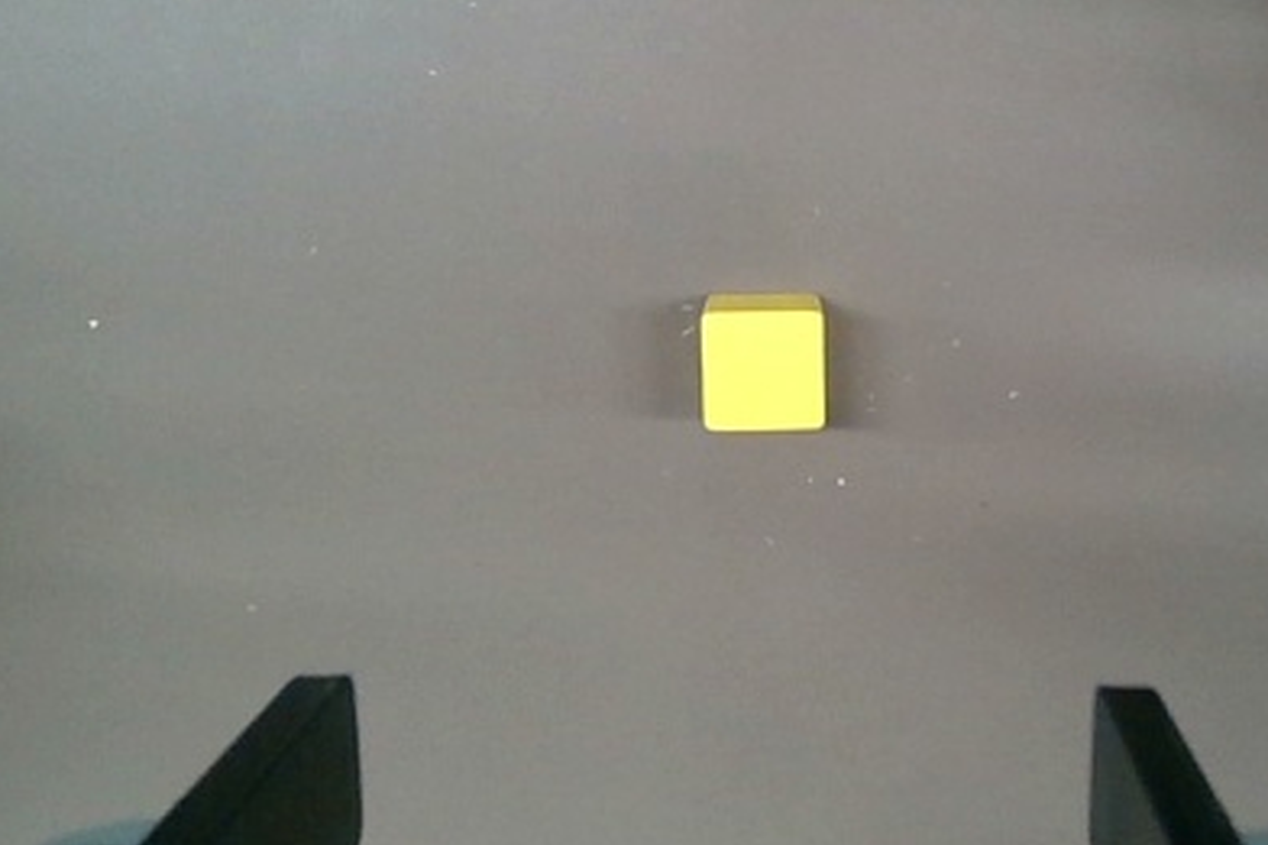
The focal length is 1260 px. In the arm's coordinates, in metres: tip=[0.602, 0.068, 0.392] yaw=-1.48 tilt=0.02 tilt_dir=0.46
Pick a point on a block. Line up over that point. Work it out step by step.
Block: at (765, 364)
Going straight down, the gripper lands at: (790, 321)
Gap right in the image ≈ -0.011 m
Gap up in the image ≈ -0.017 m
Image right, in the arm's axes = (cos(yaw), sin(yaw)) = (cos(-1.48), sin(-1.48)) = (0.091, -0.996)
Image up, in the arm's axes = (-sin(yaw), cos(yaw)) = (0.996, 0.091)
Move = gap right × image right + gap up × image up = -0.011 × (0.091, -0.996) + (-0.017) × (0.996, 0.091) = (-0.018, 0.009) m
Target = tip + move = (0.602, 0.068) + (-0.018, 0.009) = (0.584, 0.077) m
Length of the move = √((-0.018)² + 0.009²) = 0.02012 m
Already lined up (within 0.02 m)? 0.02012 ≥ 0.02, so no
